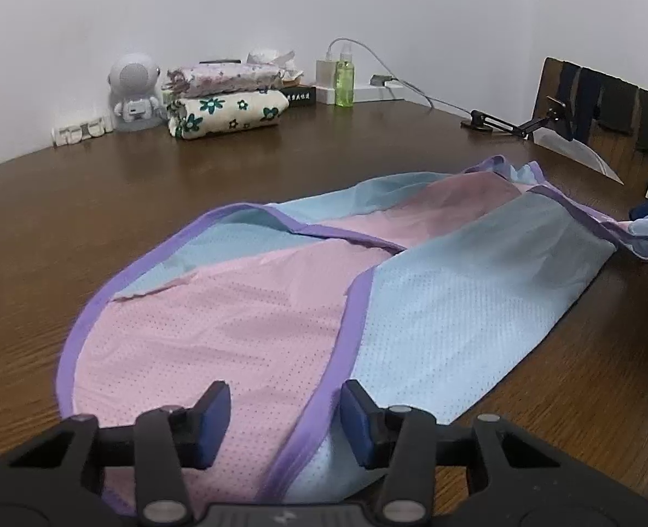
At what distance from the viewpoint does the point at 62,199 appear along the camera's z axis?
361 mm

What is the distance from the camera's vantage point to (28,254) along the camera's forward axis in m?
0.27

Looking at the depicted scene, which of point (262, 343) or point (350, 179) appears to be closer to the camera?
point (262, 343)

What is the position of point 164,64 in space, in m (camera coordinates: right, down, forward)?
(-0.272, -0.359, 0.625)

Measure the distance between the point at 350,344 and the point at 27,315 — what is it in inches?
7.89

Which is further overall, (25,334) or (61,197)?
(61,197)

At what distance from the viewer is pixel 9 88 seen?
0.48 meters

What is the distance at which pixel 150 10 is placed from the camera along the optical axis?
561 mm

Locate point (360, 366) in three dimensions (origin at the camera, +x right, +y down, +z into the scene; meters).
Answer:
(0.017, 0.046, 0.180)

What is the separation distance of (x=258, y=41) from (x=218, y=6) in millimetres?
109

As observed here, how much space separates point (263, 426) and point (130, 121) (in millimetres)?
611

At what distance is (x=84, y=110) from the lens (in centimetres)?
57.8

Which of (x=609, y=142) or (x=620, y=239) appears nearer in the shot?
(x=620, y=239)

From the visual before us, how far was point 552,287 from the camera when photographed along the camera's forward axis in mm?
248

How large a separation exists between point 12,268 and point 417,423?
311 mm

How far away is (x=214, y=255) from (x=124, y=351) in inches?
3.84

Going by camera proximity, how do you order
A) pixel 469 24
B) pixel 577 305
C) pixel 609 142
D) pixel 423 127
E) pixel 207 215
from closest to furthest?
pixel 577 305 → pixel 207 215 → pixel 423 127 → pixel 609 142 → pixel 469 24

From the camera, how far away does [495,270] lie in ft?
0.83

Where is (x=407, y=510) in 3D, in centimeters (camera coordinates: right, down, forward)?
(1.5, 4.1, 5.9)

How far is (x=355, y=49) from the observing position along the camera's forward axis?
82.6 centimetres

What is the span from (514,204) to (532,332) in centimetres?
12.9

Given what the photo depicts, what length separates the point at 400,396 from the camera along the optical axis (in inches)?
6.58

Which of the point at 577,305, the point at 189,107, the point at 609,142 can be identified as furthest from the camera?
the point at 609,142
